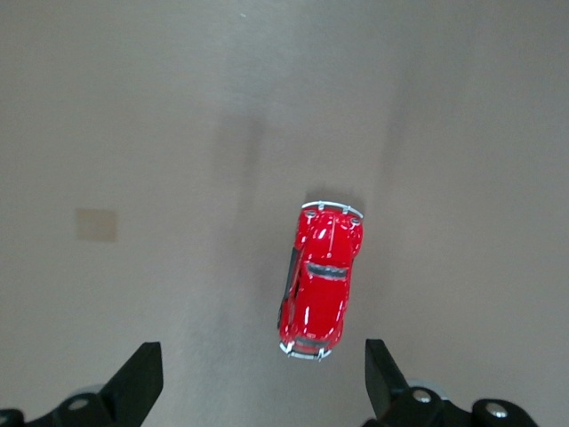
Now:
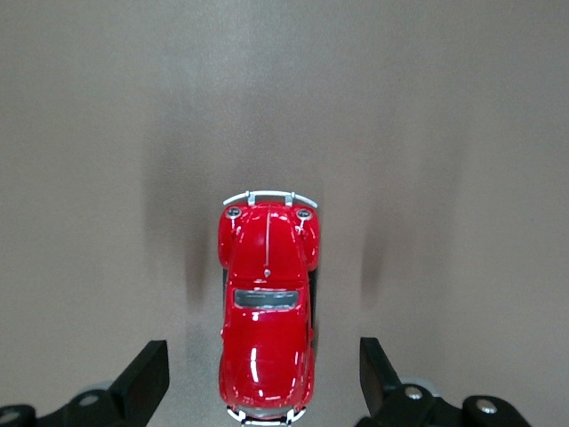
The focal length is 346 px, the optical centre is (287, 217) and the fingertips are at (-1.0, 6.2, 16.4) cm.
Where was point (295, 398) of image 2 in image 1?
[328, 341]
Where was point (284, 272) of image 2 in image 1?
[339, 257]
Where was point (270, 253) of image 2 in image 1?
[333, 244]
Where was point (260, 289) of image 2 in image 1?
[324, 266]
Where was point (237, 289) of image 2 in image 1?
[309, 264]
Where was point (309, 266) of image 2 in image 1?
[354, 255]
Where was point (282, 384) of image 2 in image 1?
[323, 330]
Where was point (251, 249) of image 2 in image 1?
[320, 239]
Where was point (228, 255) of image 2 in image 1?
[304, 241]
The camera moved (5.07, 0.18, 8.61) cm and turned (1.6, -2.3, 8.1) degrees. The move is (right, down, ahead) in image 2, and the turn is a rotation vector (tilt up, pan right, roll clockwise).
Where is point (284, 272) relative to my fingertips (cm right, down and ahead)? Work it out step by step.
Match in image 1: (339, 257)
Lens distortion: small
With the camera's turn undone = (339, 257) rotated by (-1.6, 2.3, -8.1) degrees = (359, 258)
Shift in x = 359 − 284 = 75 px
Pixels from centre = 359 − 287 = 72 px
Depth = (focal length × move right − pixels from centre × move ahead) / shift = (346 × 5.07 − 72 × 8.61) / 75 = (1754.22 − 619.92) / 75 = 1134.3 / 75 = 15.1 cm
Right of the camera = (x − centre x) × depth / focal length = (284 − 287) × 15.1 / 346 = -0.1 cm
Down from the camera = (y − centre y) × depth / focal length = (272 − 217) × 15.1 / 346 = 2.4 cm
From the fingertips = (right, down, depth) − fingertips = (-0.1, 2.4, 15.1) − (-1.0, 6.2, 16.4) = (0.9, -3.8, -1.3) cm
Between the fingers? no
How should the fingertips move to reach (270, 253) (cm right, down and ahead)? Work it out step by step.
Match in image 1: (333, 244)
Lens distortion: small
With the camera's turn undone = (333, 244) rotated by (-1.6, 2.3, -8.1) degrees = (351, 246)
Shift in x = 351 − 270 = 81 px
Pixels from centre = 351 − 287 = 64 px
Depth = (focal length × move right − pixels from centre × move ahead) / shift = (346 × 5.07 − 64 × 8.61) / 81 = (1754.22 − 551.04) / 81 = 1203.18 / 81 = 14.9 cm
Right of the camera = (x − centre x) × depth / focal length = (270 − 287) × 14.9 / 346 = -0.7 cm
Down from the camera = (y − centre y) × depth / focal length = (253 − 217) × 14.9 / 346 = 1.6 cm
From the fingertips = (right, down, depth) − fingertips = (-0.7, 1.6, 14.9) − (-1.0, 6.2, 16.4) = (0.3, -4.6, -1.5) cm
Between the fingers? no
